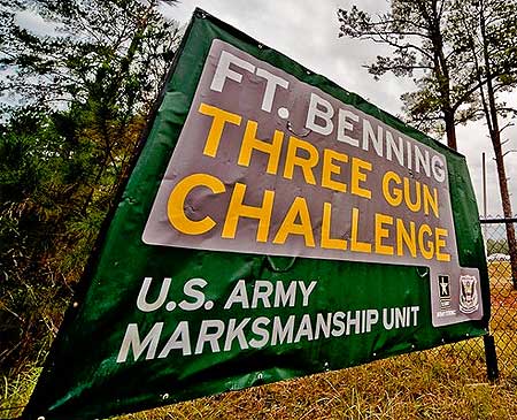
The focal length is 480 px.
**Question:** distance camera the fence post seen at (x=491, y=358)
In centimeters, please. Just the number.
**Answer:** 459

